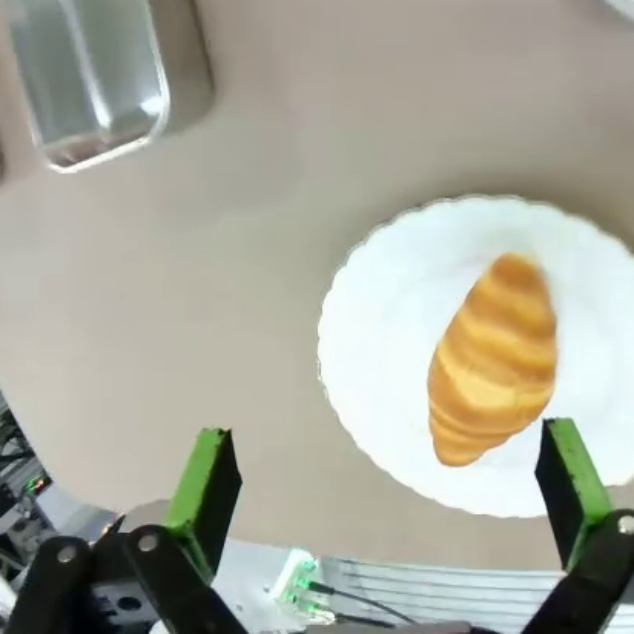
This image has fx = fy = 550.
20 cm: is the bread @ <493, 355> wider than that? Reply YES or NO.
NO

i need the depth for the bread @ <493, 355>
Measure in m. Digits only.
0.273

